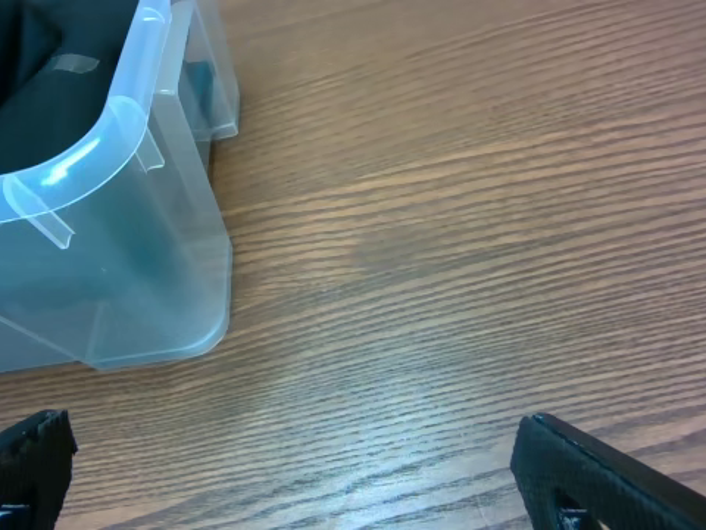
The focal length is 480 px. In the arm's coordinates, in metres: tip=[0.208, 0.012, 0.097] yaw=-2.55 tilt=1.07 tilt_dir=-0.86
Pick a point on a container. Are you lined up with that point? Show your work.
Container: pixel (53, 264)
Where the gripper would land if it went straight down: (353, 519)
Error right in the picture: about -0.086 m
Error up in the picture: about 0.065 m
Picture right, in the arm's axes = (cos(yaw), sin(yaw)) = (cos(-2.55), sin(-2.55)) = (-0.830, -0.558)
Picture up, in the arm's axes = (-sin(yaw), cos(yaw)) = (0.558, -0.830)
Move = error right * picture right + error up * picture up = -0.086 * (-0.830, -0.558) + 0.065 * (0.558, -0.830) = (0.108, -0.006) m
New position = tip + move = (0.208, 0.012) + (0.108, -0.006) = (0.316, 0.006) m
Distance to move = sqrt(0.108^2 + (-0.006)^2) = 0.108 m
Lined up (within 0.02 m)? 0.108 >= 0.02, so no
